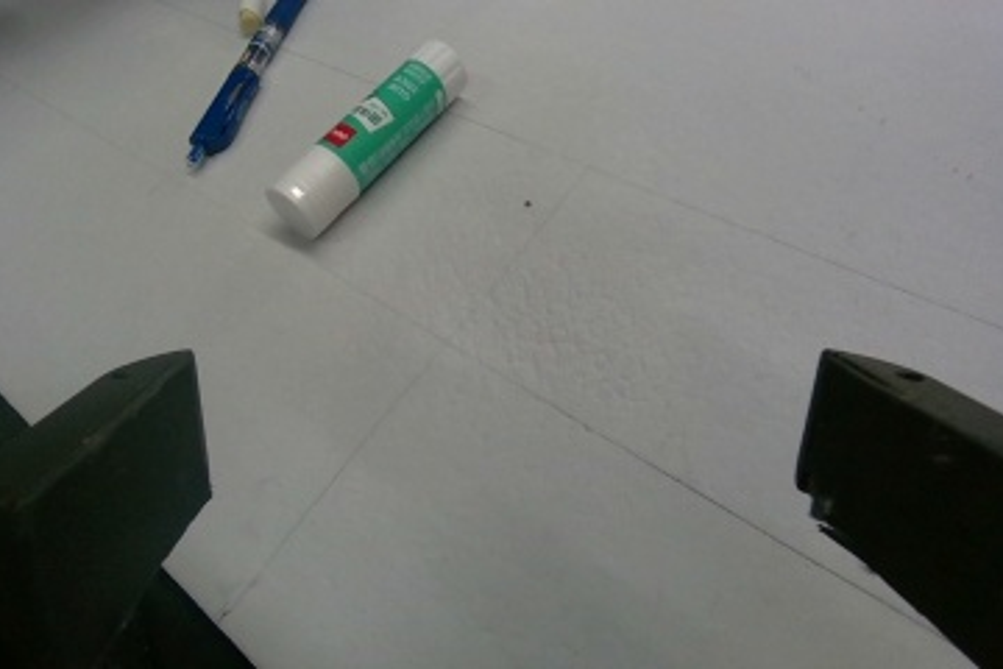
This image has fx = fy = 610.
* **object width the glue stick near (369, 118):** 0.9in
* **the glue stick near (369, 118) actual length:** 4.0in
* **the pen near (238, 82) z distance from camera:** 11.2in
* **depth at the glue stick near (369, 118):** 9.2in
